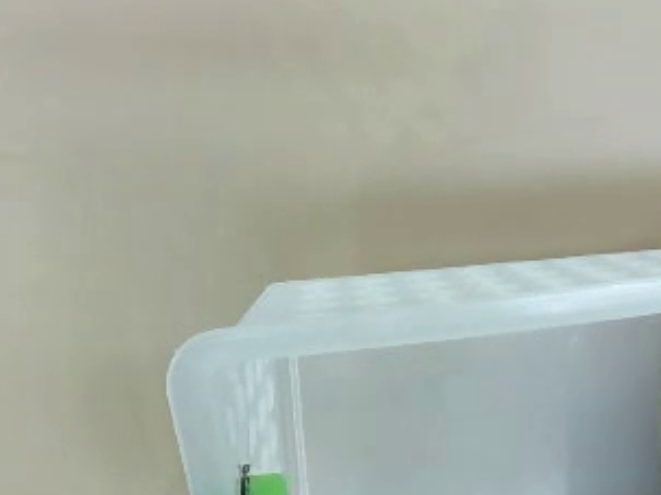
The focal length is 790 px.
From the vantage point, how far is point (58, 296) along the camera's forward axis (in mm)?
227

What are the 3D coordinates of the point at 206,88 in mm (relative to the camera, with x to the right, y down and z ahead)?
(-34, -44, 216)

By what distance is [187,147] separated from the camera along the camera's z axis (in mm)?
218

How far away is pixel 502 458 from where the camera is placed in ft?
0.713

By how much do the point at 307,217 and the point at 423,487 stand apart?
0.083 meters

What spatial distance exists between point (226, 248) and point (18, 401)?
0.084 m

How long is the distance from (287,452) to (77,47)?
0.131 metres

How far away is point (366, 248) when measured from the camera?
21.7 cm

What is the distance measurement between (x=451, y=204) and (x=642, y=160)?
0.055m

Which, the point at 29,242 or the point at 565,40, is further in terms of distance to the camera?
the point at 29,242

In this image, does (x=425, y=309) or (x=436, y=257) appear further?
(x=436, y=257)

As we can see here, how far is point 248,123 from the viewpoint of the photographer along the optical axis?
0.216 metres

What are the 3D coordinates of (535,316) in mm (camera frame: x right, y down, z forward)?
(35, 11, 133)

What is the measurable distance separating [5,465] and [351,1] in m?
0.179

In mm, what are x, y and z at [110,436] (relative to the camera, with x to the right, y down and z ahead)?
(-66, 58, 230)

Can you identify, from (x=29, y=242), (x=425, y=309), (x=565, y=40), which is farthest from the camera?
(x=29, y=242)

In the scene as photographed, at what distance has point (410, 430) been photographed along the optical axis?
0.217m

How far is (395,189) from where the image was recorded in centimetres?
21.4

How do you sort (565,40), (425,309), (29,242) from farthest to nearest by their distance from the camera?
(29,242), (565,40), (425,309)

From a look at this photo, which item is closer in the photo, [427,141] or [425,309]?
[425,309]

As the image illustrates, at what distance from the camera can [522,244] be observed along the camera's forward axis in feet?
0.698

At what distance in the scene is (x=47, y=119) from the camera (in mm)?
222

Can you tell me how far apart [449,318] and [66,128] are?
0.140 m
